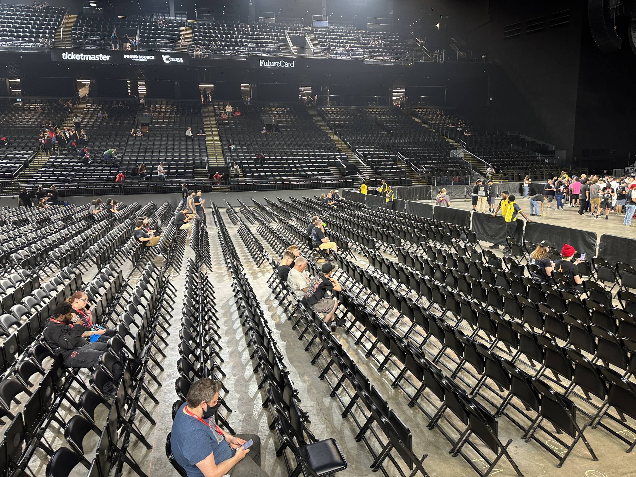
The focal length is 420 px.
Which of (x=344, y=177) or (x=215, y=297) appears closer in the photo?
(x=215, y=297)

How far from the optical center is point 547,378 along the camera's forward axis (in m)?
4.69

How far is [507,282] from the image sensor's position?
6938 millimetres

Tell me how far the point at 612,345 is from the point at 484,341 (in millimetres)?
1702

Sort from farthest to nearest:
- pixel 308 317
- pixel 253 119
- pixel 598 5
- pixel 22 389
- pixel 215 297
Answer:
1. pixel 253 119
2. pixel 598 5
3. pixel 215 297
4. pixel 308 317
5. pixel 22 389

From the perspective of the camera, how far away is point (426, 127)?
34.8m

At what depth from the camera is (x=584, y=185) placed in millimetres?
16094

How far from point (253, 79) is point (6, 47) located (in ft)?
54.7

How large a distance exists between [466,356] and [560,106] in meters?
29.7

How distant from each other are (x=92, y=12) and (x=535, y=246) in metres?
39.6

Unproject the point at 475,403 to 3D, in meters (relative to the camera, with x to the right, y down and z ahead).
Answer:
(1.30, 1.37, 3.43)

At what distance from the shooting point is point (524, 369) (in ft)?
16.3

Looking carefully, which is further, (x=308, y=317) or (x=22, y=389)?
(x=308, y=317)

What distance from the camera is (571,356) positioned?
13.3ft

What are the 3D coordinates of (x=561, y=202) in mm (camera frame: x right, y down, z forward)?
(10724, -1579, 18250)

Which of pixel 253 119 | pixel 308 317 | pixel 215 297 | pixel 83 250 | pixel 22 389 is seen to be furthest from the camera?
pixel 253 119

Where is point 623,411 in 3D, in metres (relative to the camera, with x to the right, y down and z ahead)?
(2.49, 1.41, 3.38)

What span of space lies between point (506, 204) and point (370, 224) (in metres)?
4.07

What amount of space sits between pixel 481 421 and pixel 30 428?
11.6 feet

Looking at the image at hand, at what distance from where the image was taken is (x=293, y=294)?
6730mm

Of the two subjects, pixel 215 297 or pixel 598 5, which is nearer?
pixel 215 297

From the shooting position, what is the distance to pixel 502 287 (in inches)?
266

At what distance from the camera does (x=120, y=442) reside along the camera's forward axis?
3848mm
